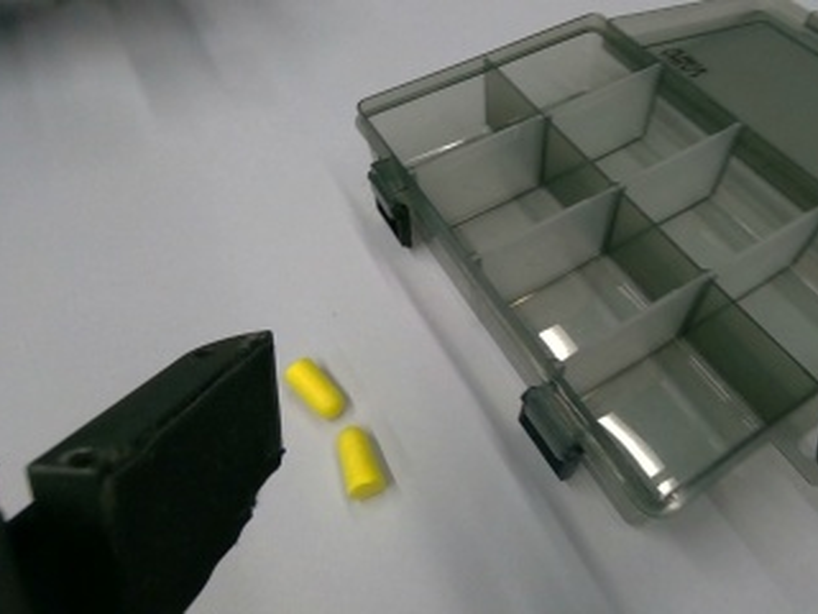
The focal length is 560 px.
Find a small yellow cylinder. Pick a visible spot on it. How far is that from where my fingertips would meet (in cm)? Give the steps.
Where the fingertips would meet: pixel (536, 339), depth ≈ 11.2 cm
Small yellow cylinder: pixel (310, 382), depth ≈ 20.2 cm
Ahead = object depth - fingertip depth = 20.2 - 11.2 = 9.0 cm
Right of the fingertips ≈ -7.5 cm
Down from the fingertips ≈ 2.1 cm
Distance = √(ahead² + right² + down²) = √(9.0² + (-7.5)² + 2.1²) = 11.9 cm
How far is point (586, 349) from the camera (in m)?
0.172
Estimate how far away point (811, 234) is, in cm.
21.4
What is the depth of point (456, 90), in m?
0.256
